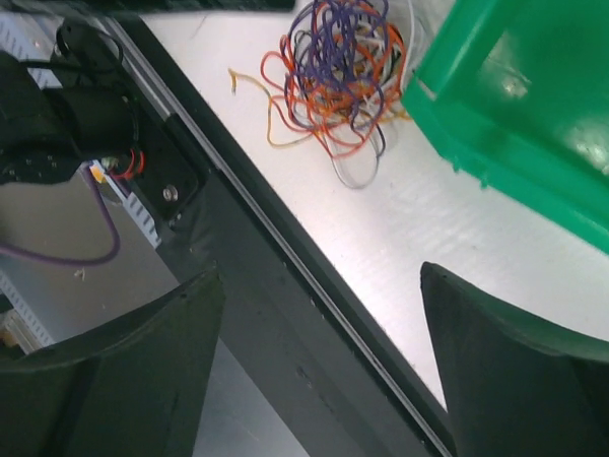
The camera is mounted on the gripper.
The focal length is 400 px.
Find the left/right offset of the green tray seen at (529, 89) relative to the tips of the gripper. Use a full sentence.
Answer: The left/right displacement of the green tray relative to the tool tip is 11.9 centimeters to the right.
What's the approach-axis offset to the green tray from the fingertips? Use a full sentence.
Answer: The along-axis distance from the fingertips to the green tray works out to 11.9 centimeters.
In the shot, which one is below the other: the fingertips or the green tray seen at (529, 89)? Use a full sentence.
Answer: In the shot, the fingertips are below the green tray seen at (529, 89).
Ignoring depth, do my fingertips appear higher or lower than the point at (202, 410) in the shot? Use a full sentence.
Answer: In the shot, the fingertips appear higher than the point at (202, 410).
